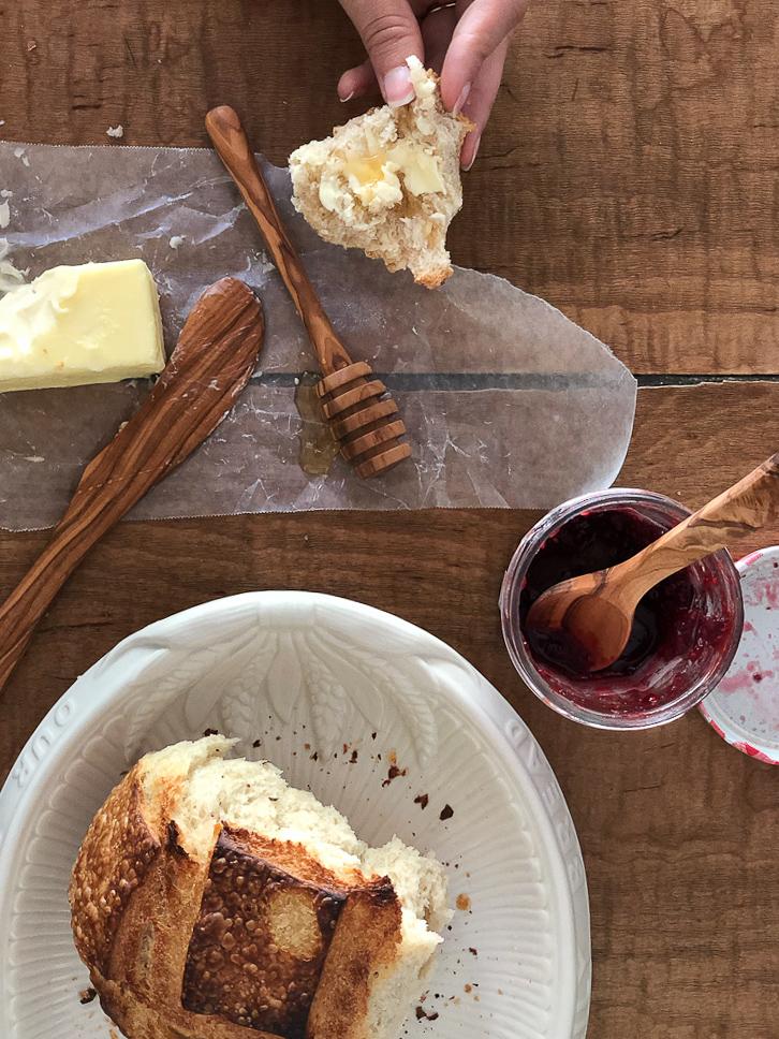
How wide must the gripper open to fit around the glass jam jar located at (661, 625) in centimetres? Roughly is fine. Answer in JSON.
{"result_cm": 8}
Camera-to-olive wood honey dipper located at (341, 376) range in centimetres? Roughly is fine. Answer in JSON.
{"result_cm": 50}
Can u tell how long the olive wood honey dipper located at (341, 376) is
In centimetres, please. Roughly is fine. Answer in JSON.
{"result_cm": 15}
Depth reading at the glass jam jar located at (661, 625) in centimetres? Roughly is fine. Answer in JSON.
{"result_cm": 49}
